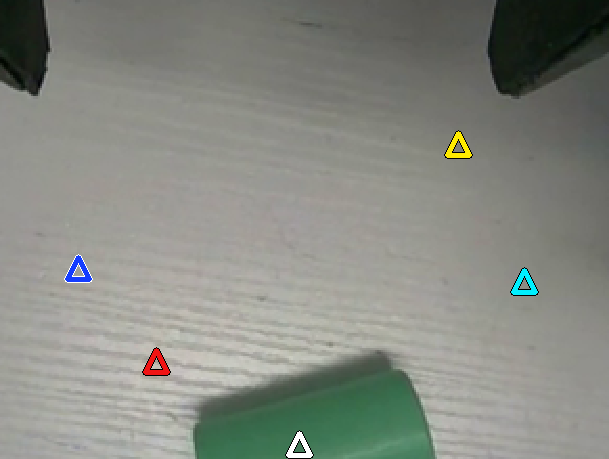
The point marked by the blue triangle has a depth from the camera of 9 inches.
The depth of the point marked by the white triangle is 9 inches.
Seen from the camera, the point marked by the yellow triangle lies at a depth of 10 inches.
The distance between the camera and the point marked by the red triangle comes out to 9 inches.
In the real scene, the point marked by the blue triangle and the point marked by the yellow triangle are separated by 5 inches, point to point.
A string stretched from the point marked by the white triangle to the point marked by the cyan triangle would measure 3 inches.
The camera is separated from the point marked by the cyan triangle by 10 inches.
